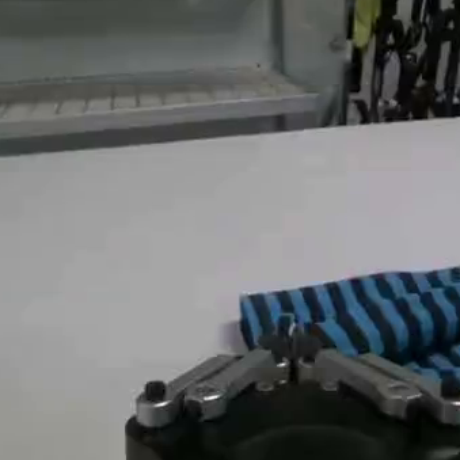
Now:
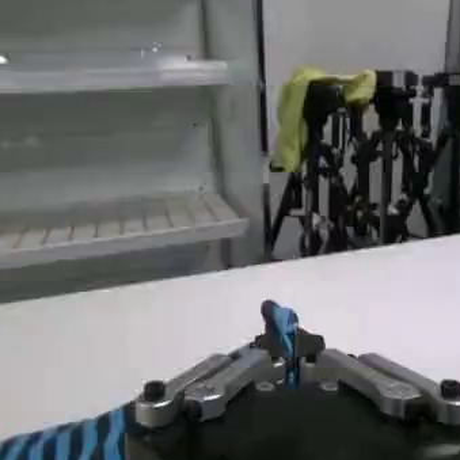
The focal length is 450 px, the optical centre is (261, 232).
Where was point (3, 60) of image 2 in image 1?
out of view
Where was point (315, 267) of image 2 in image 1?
[424, 129]
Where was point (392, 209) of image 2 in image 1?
[455, 98]
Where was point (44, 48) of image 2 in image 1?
out of view
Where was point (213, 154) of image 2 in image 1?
[273, 28]
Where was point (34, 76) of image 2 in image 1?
out of view
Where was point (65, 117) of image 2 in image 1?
out of view
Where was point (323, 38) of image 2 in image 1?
out of view
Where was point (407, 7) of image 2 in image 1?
out of view
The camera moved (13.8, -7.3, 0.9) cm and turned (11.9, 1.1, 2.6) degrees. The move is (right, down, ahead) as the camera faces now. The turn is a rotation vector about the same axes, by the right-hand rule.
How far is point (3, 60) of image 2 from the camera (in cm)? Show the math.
In image 1: out of view, so can't triangulate
Depth by eye ~ 119.3 cm
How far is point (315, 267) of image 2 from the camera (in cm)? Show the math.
In image 1: (424, 129)
Lens distortion: small
With the camera's turn undone = (424, 129) rotated by (-11.9, -1.1, -2.6) degrees = (408, 218)
Parallax in x = 408 - 315 = 93 px
Pixels from centre = 408 - 261 = 147 px
Depth = (focal length * move right - pixels from centre * move ahead) / parallax = (450 * 13.8 - 147 * 0.9) / 93 = (6210 - 132.3) / 93 = 6077.7 / 93 = 65.4 cm
